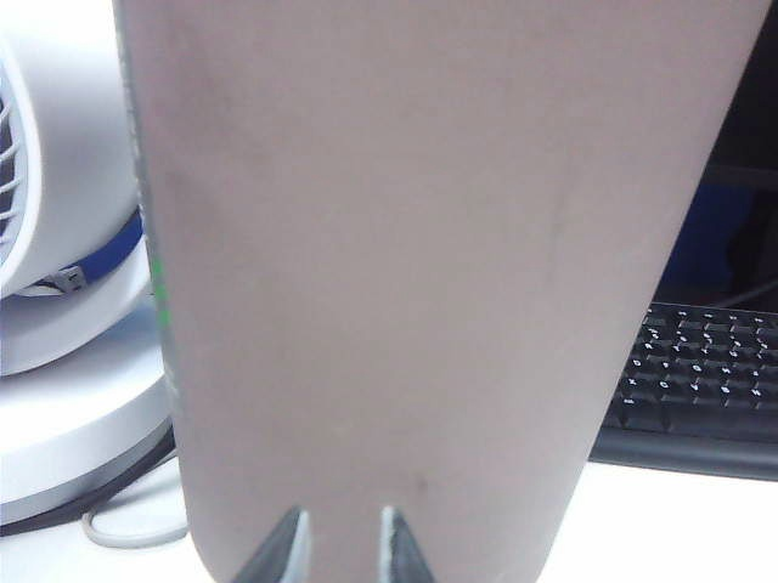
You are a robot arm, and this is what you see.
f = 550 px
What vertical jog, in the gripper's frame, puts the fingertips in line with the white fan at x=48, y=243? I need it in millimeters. 21 mm down
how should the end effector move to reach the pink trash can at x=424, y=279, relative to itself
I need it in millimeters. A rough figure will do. 14 mm to the right, 24 mm up and 40 mm forward
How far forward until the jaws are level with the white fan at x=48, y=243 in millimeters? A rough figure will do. 160 mm
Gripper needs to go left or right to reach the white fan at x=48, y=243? Left
